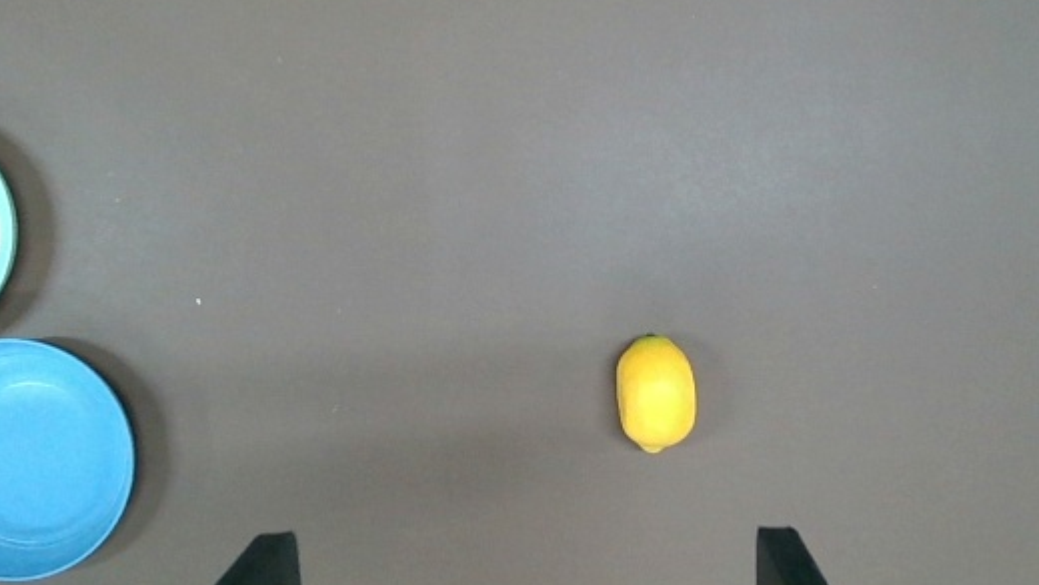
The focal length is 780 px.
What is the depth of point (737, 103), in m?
0.636
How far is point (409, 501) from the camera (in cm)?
65.1
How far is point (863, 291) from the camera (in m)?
0.640
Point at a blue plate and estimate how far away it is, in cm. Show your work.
Position in the image: (25, 459)
Edge pixels: (35, 341), (35, 577)
Size in the image = 577 - 341 = 236 px
Real size ≈ 19.7 cm
Distance = focal length * real size / size in the image = 780 * 19.7 / 236 = 65.1 cm
